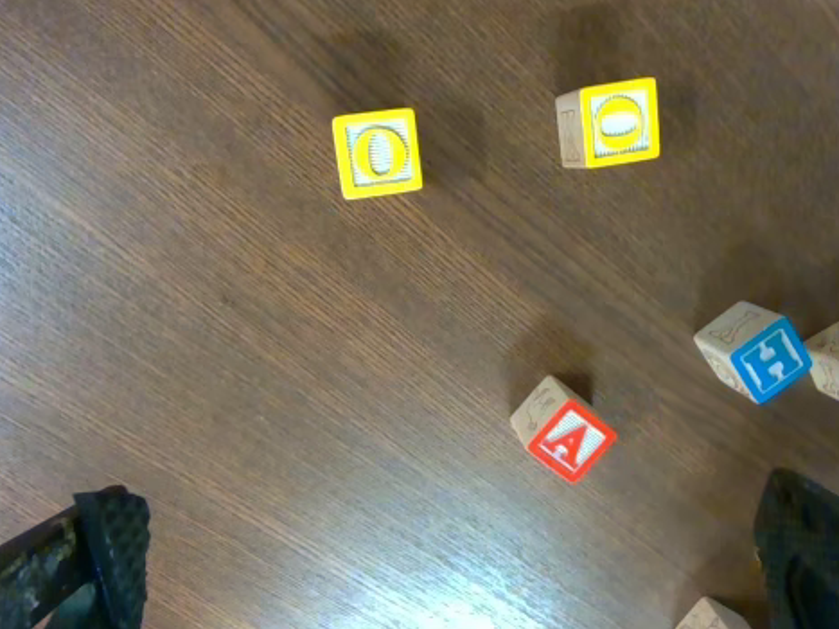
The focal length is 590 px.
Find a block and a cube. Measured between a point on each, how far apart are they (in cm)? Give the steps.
Block: pixel (606, 112), depth ~ 22.1 cm
Cube: pixel (374, 137), depth ~ 21.5 cm
Gap across the image ~ 8.8 cm
Depth gap = 22.1 - 21.5 = 0.6 cm
Distance = sqrt(gap across the image**2 + depth gap**2) = sqrt(8.8**2 + 0.6**2) = 8.8 cm
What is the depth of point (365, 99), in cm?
24.0
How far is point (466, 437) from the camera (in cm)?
28.0
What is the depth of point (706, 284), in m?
0.274
